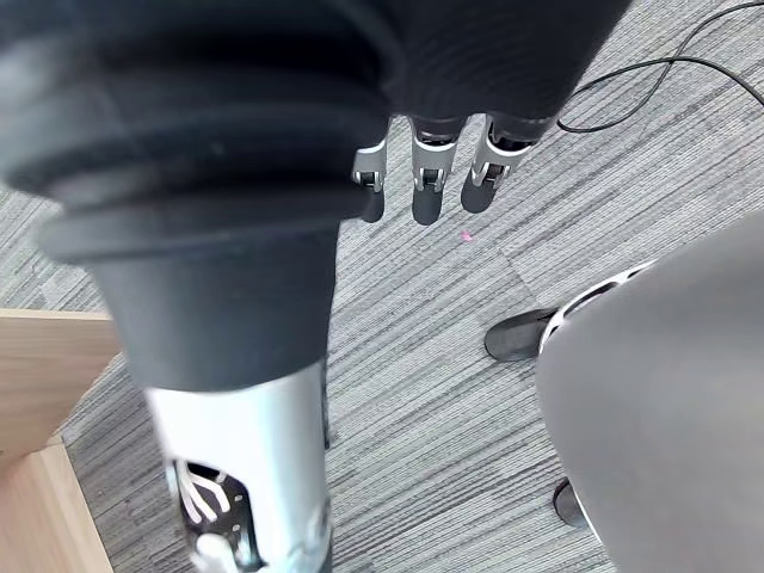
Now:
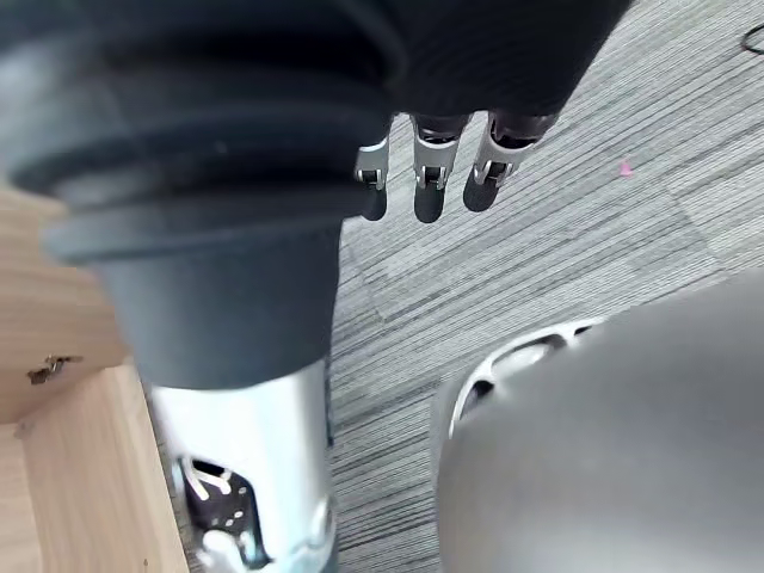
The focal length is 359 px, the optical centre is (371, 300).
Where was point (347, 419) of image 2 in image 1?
hidden
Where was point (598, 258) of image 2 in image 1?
[453, 315]
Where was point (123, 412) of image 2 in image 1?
[54, 493]
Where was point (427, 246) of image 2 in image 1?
hidden
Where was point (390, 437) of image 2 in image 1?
hidden
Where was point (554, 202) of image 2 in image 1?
[414, 266]
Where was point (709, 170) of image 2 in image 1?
[534, 232]
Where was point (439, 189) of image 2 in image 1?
on the gripper
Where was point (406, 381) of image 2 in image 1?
hidden
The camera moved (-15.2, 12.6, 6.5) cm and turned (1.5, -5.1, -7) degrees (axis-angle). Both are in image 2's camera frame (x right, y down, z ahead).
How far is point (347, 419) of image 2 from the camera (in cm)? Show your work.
In image 1: hidden, so can't triangulate
Estimated depth ≈ 65.5 cm
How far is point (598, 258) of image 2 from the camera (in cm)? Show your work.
In image 1: (453, 315)
Lens distortion: small
Corrected for the turn = (453, 315) rotated by (-1.5, 5.1, 7) degrees = (484, 337)
Disparity in x = 484 - 598 = -114 px
Pixels from centre = 484 - 371 = 113 px
Depth = (focal length · move right - pixels from centre · move ahead) / disparity = (359 · (-15.2) - 113 · 6.5) / (-114) = (-5456.8 - 734.5) / (-114) = -6191.3 / (-114) = 54.3 cm
